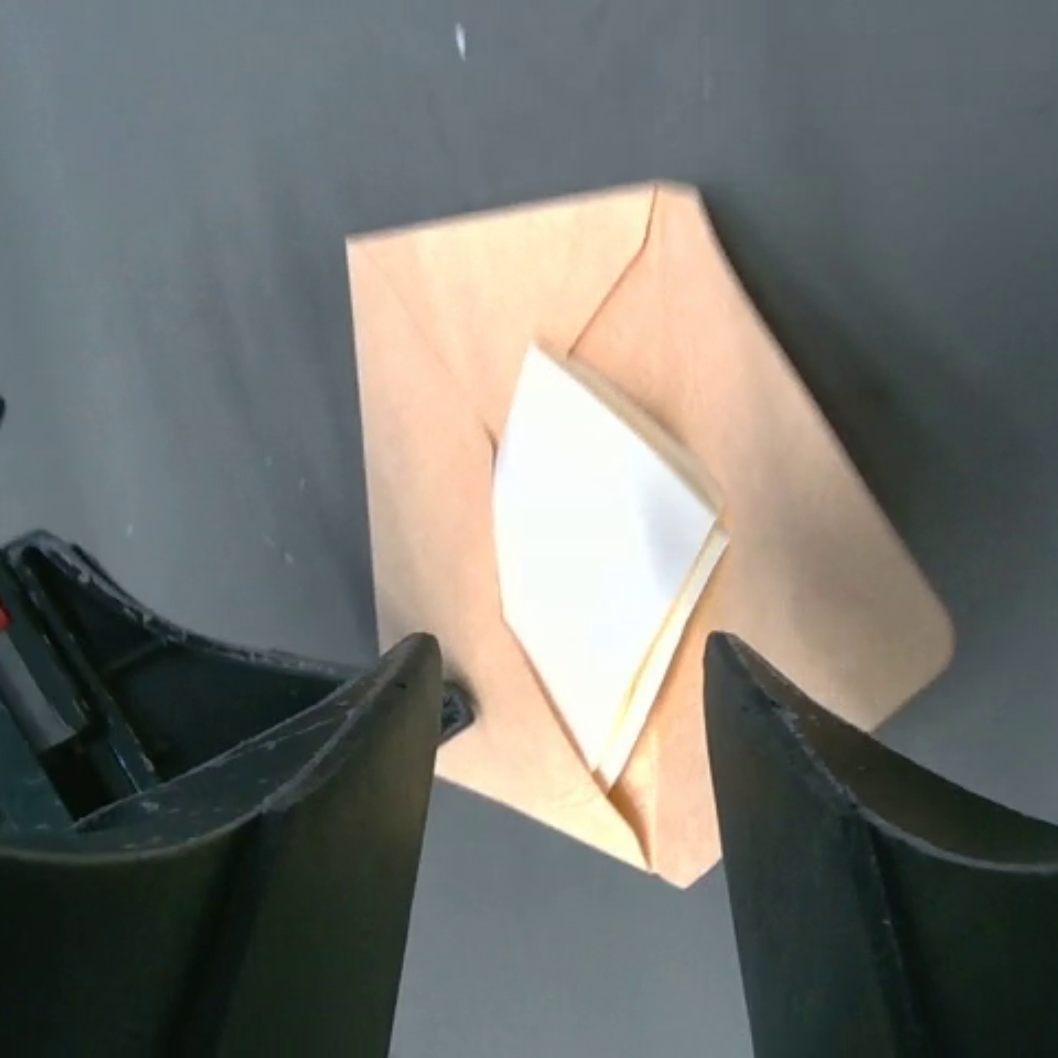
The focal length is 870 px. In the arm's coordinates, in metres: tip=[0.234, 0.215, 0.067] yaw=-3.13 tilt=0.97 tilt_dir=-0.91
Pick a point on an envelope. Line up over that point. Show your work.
Envelope: at (792, 486)
Going straight down, the gripper lands at: (746, 598)
Offset right in the image ≈ 0.010 m
Offset up in the image ≈ 0.026 m
Image right, in the arm's axes = (cos(yaw), sin(yaw)) = (cos(-3.13), sin(-3.13)) = (-1.000, -0.012)
Image up, in the arm's axes = (-sin(yaw), cos(yaw)) = (0.012, -1.000)
Move = offset right × image right + offset up × image up = 0.010 × (-1.000, -0.012) + 0.026 × (0.012, -1.000) = (-0.010, -0.026) m
Target = tip + move = (0.234, 0.215) + (-0.010, -0.026) = (0.224, 0.189) m
Distance to move = √((-0.010)² + (-0.026)²) = 0.028 m
Lined up before the move (within 0.02 m)? 0.028 ≥ 0.02, so no
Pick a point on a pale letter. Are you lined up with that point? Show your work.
Pale letter: at (598, 541)
Going straight down, the gripper lands at: (746, 598)
Offset right in the image ≈ -0.038 m
Offset up in the image ≈ 0.009 m
Image right, in the arm's axes = (cos(yaw), sin(yaw)) = (cos(-3.13), sin(-3.13)) = (-1.000, -0.012)
Image up, in the arm's axes = (-sin(yaw), cos(yaw)) = (0.012, -1.000)
Move = offset right × image right + offset up × image up = -0.038 × (-1.000, -0.012) + 0.009 × (0.012, -1.000) = (0.038, -0.009) m
Target = tip + move = (0.234, 0.215) + (0.038, -0.009) = (0.272, 0.206) m
Distance to move = √(0.038² + (-0.009)²) = 0.039 m
Lined up (within 0.02 m)? 0.039 ≥ 0.02, so no
